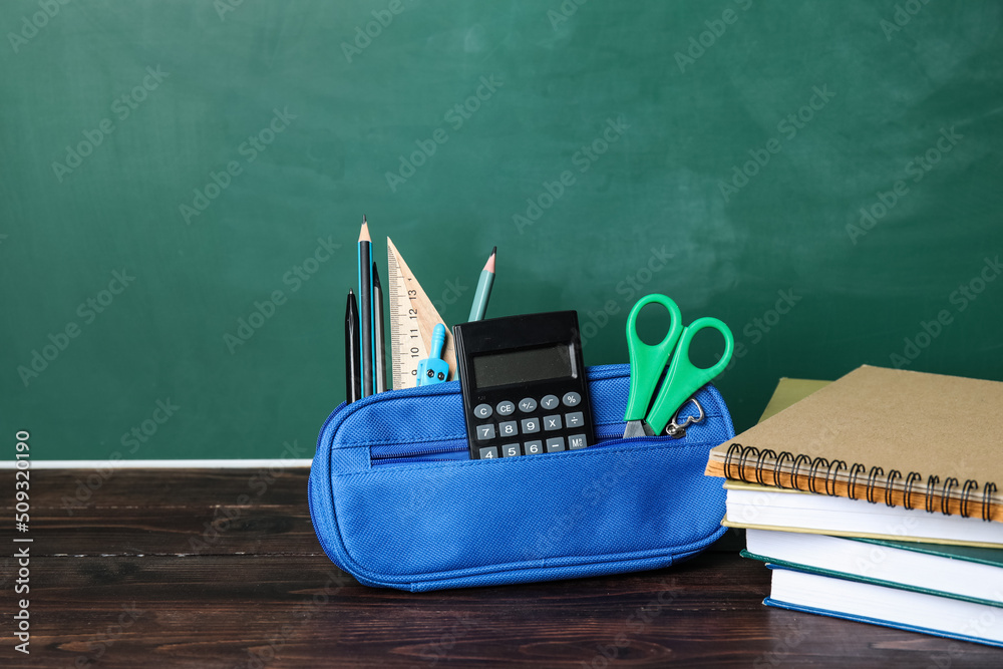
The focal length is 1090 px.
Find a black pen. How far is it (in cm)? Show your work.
Location: (352, 351)
Endpoints: (350, 288), (352, 401)
Apparent span = sqrt((352 - 350)^2 + (401 - 288)^2) = 113 px
Actual span: about 5.9 cm
Depth = focal length * actual span / apparent span = 1090 * 5.9 / 113 = 56.9 cm
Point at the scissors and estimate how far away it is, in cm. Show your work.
Location: (656, 364)
Endpoints: (637, 435), (698, 318)
Apparent span = sqrt((698 - 637)^2 + (435 - 318)^2) = 132 px
Actual span: about 6.7 cm
Depth = focal length * actual span / apparent span = 1090 * 6.7 / 132 = 55.3 cm
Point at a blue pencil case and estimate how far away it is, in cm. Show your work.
Location: (508, 504)
Endpoints: (309, 497), (721, 491)
Apparent span = sqrt((721 - 309)^2 + (497 - 491)^2) = 412 px
Actual span: about 19.9 cm
Depth = focal length * actual span / apparent span = 1090 * 19.9 / 412 = 52.6 cm
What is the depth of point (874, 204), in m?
0.700
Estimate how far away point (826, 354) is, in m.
0.715
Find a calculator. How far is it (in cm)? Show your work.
Location: (524, 385)
Endpoints: (508, 317), (540, 454)
Apparent span = sqrt((540 - 508)^2 + (454 - 317)^2) = 141 px
Actual span: about 7.0 cm
Depth = focal length * actual span / apparent span = 1090 * 7.0 / 141 = 54.1 cm
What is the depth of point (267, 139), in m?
0.697
